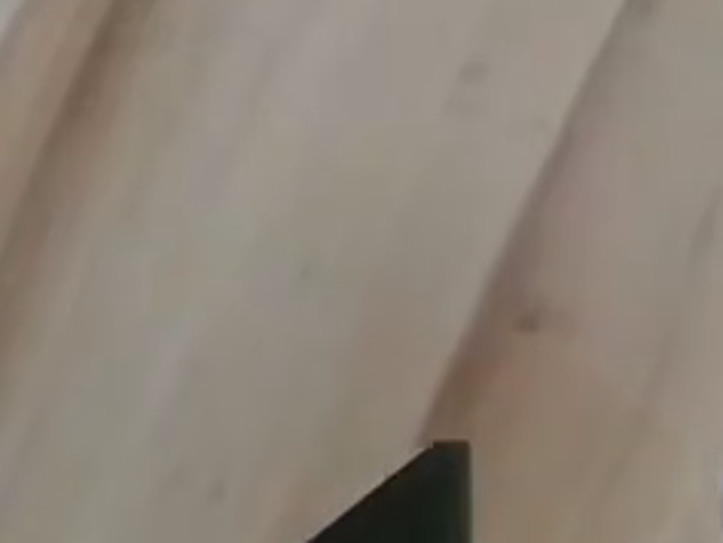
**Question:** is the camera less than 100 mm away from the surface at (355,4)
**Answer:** no

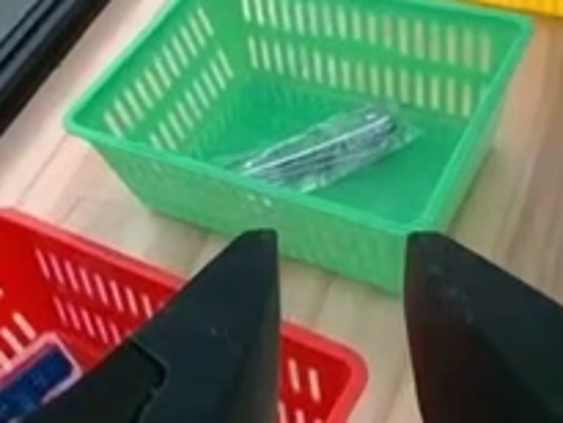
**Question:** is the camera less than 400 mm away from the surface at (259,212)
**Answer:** yes

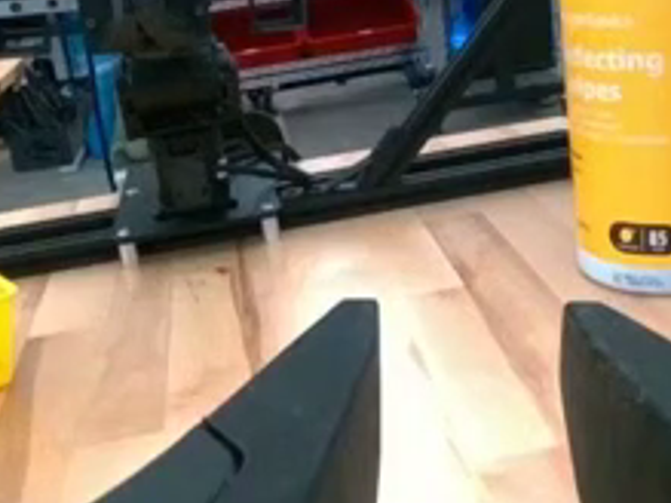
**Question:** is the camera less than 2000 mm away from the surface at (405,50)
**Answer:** no

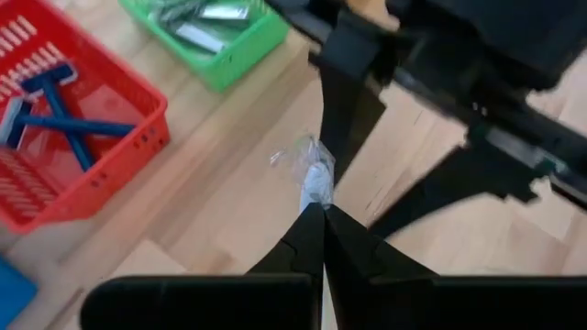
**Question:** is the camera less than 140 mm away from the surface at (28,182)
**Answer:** no

